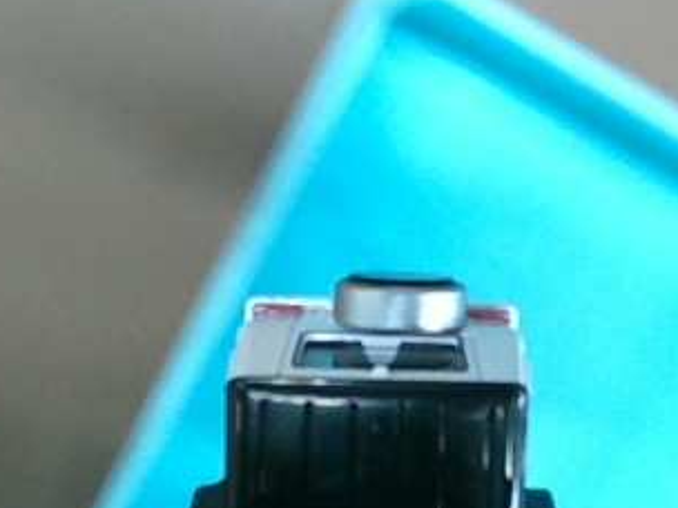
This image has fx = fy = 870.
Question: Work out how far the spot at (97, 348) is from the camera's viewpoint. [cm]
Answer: I'd say 32.2 centimetres.

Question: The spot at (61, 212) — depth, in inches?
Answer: Maybe 12.1 inches.

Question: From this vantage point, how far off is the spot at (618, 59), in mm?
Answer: It's 290 millimetres away.

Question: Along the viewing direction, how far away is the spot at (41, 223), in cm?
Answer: Maybe 30.7 centimetres.

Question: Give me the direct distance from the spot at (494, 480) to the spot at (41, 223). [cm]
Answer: Straight line: 22.3 centimetres.

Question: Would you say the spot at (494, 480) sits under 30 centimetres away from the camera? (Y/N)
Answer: Y

